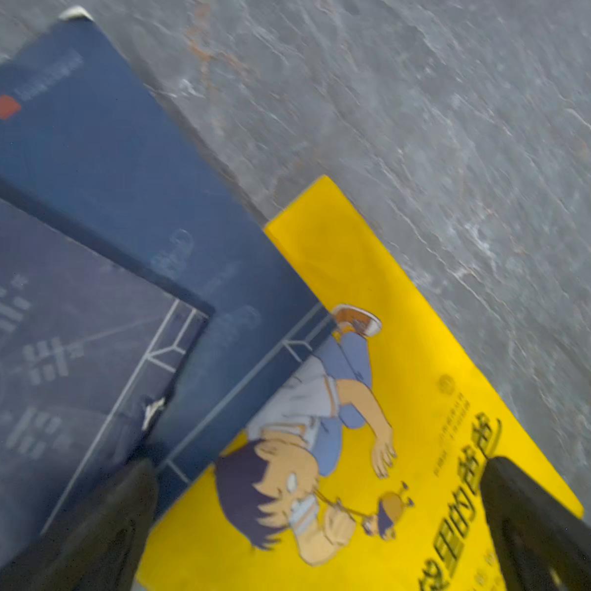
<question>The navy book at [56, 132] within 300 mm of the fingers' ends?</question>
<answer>yes</answer>
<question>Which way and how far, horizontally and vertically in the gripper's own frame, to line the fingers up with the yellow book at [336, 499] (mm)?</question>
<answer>You'd move 11 mm to the right and 42 mm down.</answer>
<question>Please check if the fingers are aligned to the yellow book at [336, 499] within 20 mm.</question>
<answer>no</answer>
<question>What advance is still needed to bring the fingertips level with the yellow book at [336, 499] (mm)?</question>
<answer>The yellow book at [336, 499] is 23 mm ahead.</answer>
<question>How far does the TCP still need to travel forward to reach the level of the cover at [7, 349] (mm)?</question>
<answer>10 mm ahead.</answer>
